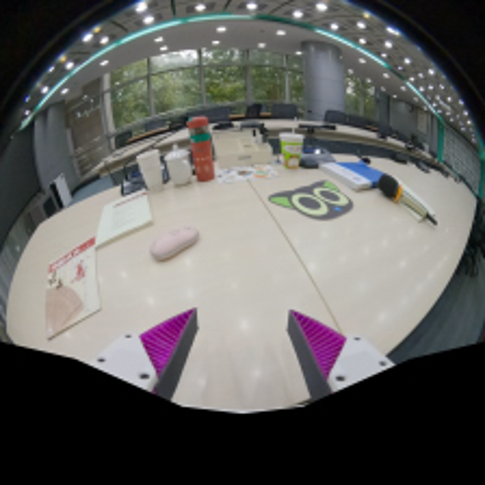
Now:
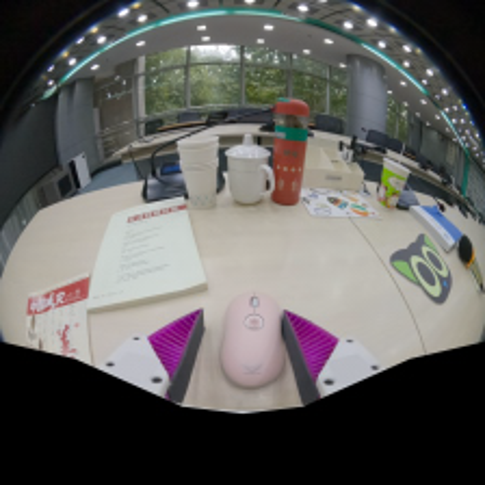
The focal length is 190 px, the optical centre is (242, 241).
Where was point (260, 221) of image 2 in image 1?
[186, 192]
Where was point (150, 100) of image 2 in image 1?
[117, 113]
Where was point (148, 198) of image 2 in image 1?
[124, 193]
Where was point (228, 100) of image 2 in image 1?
[192, 101]
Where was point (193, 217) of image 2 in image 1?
[150, 197]
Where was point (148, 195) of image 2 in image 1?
[124, 192]
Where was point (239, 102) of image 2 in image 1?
[201, 103]
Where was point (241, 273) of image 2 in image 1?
[170, 215]
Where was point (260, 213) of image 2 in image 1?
[188, 188]
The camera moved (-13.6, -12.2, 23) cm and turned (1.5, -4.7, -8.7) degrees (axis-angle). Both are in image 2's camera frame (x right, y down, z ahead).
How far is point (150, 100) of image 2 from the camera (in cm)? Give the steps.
Match in image 1: (117, 113)
Lens distortion: too large to triangulate
Estimated depth ≈ 342.6 cm
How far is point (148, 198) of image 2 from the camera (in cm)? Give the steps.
Match in image 1: (124, 193)
Lens distortion: too large to triangulate
Estimated depth ≈ 39.4 cm
